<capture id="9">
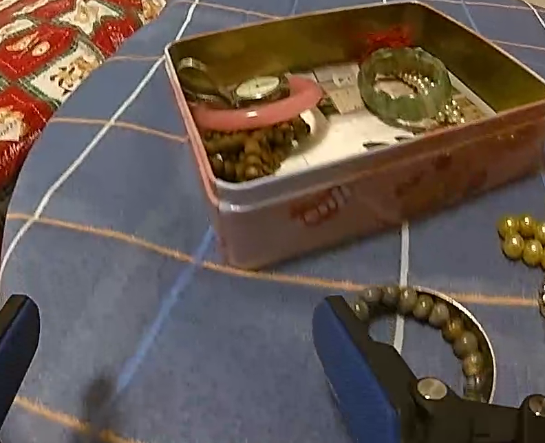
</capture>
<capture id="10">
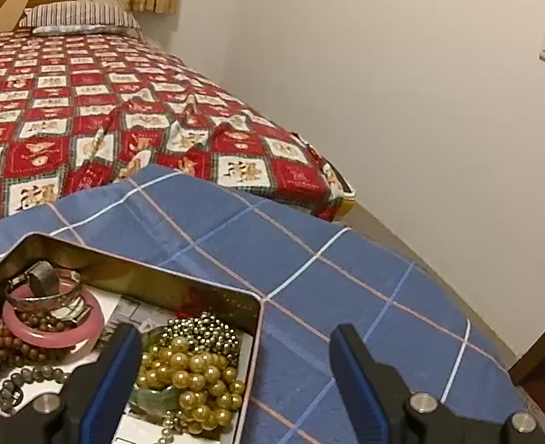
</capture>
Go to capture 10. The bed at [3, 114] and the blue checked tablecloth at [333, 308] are 64 centimeters apart.
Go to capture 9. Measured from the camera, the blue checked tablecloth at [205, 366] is 15 centimeters away.
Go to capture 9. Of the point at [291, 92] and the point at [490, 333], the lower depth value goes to the point at [490, 333].
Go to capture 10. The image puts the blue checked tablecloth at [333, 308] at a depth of 34 centimeters.
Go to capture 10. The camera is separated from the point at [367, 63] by 149 centimeters.
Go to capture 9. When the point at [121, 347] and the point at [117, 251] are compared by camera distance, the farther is the point at [117, 251].
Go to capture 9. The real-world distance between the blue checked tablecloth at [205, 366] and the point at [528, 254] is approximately 15 centimeters.
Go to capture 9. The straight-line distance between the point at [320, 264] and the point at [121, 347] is 9 centimeters.
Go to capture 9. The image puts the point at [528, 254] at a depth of 18 centimeters.
